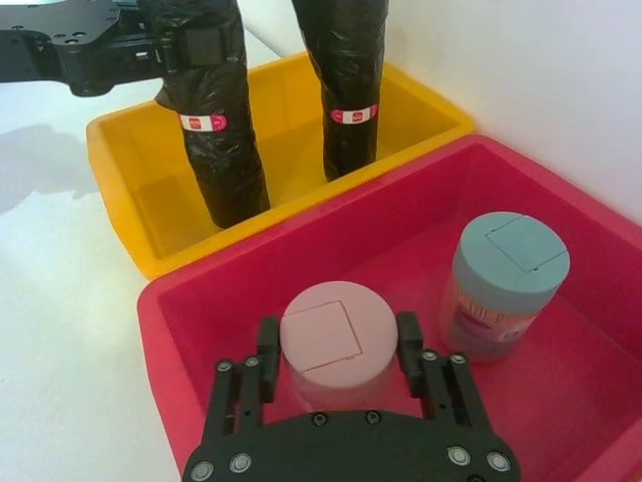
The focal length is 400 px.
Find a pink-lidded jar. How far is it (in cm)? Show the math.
Position in the image: (335, 353)
Edges: (282, 348), (396, 343)
Span in pixels = √((396 - 282)² + (348 - 343)²) = 114 px
Physical span ≈ 4.7 cm
Depth = focal length · physical span / span in pixels = 400 · 4.7 / 114 = 16.5 cm
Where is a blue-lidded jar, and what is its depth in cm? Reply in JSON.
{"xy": [506, 282], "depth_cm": 17.0}
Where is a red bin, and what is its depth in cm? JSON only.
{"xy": [411, 216], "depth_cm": 26.9}
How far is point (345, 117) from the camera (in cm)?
27.1
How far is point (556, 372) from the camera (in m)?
0.220
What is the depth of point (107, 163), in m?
0.262
